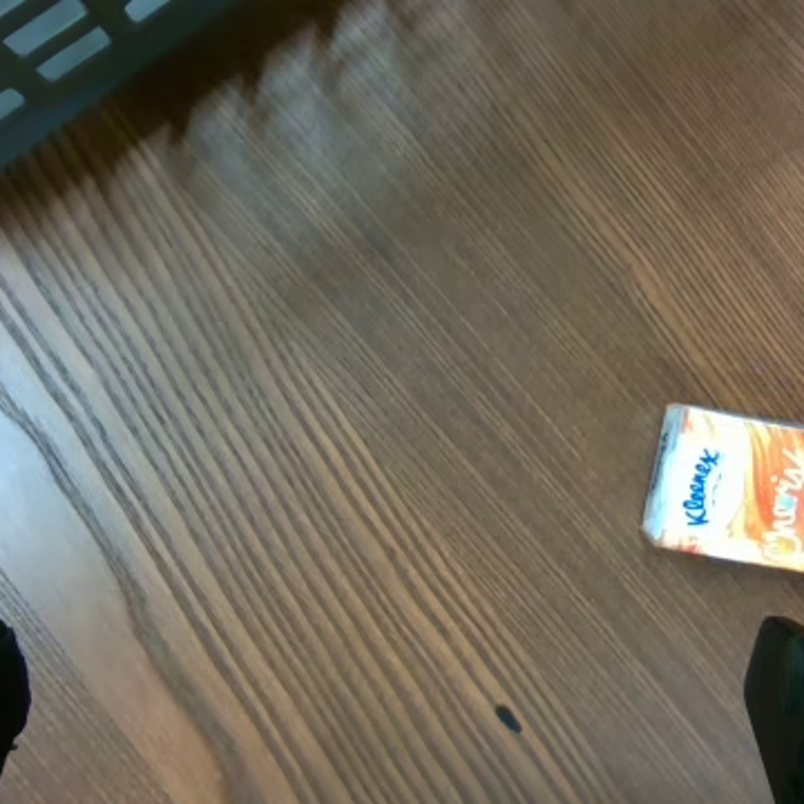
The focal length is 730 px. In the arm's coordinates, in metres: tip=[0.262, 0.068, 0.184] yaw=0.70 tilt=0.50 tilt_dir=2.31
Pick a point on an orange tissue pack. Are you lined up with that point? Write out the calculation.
Orange tissue pack: at (767, 483)
Going straight down, the gripper lands at: (395, 509)
Offset right in the image ≈ 0.132 m
Offset up in the image ≈ 0.013 m
Image right, in the arm's axes = (cos(yaw), sin(yaw)) = (cos(0.70), sin(0.70)) = (0.765, 0.644)
Image up, in the arm's axes = (-sin(yaw), cos(yaw)) = (-0.644, 0.765)
Move = offset right · image right + offset up · image up = 0.132 · (0.765, 0.644) + 0.013 · (-0.644, 0.765) = (0.093, 0.095) m
New position = tip + move = (0.262, 0.068) + (0.093, 0.095) = (0.355, 0.163) m
Distance to move = √(0.093² + 0.095²) = 0.133 m
Lined up (within 0.02 m)? 0.133 ≥ 0.02, so no
